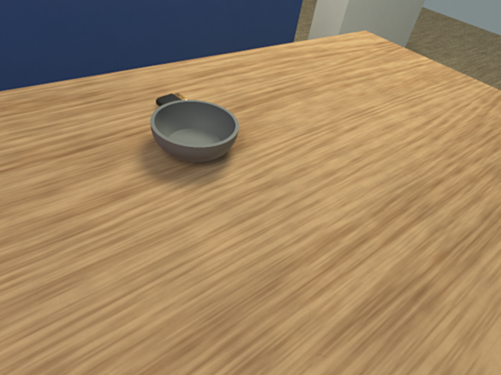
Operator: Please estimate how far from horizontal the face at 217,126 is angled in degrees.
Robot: 53°
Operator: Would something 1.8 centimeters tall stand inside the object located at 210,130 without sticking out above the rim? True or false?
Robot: true
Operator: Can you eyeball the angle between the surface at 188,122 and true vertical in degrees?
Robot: 40°
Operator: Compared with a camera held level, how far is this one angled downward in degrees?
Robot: 41°
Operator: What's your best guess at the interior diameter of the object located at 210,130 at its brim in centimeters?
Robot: 10.5 centimeters
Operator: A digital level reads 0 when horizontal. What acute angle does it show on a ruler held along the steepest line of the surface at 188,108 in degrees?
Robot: 81°
